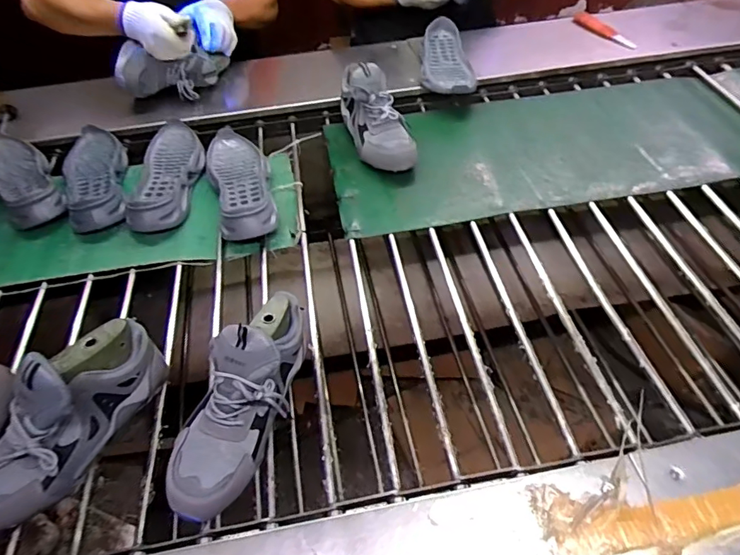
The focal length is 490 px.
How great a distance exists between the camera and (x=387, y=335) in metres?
1.050

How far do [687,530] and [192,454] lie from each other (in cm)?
50.6

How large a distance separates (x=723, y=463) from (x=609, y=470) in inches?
4.70

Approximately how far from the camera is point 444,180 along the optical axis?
903 mm

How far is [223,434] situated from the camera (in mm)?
530

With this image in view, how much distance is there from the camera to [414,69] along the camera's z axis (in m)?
1.149

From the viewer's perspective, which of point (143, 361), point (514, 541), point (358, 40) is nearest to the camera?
point (514, 541)

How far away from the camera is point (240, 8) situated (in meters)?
1.253

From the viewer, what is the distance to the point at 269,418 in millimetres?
576

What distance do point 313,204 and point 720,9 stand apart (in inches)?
44.82

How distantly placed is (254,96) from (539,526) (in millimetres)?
1123

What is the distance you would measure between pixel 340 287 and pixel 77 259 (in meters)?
0.559

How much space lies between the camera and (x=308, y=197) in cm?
125.6

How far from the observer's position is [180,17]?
0.969 metres

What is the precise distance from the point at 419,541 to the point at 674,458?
11.27 inches

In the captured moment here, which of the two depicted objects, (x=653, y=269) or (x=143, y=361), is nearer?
(x=143, y=361)

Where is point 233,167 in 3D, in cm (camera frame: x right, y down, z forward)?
(-25.8, -20.8, 92.7)

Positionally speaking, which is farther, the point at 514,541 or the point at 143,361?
the point at 143,361

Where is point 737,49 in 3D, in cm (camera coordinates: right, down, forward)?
(85.7, -53.2, 114.6)

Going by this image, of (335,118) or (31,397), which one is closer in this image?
(31,397)

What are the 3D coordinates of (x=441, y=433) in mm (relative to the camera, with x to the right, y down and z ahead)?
(87, 188, 591)

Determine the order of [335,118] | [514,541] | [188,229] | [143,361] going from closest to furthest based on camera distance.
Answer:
1. [514,541]
2. [143,361]
3. [188,229]
4. [335,118]

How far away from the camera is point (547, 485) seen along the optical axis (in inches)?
20.30
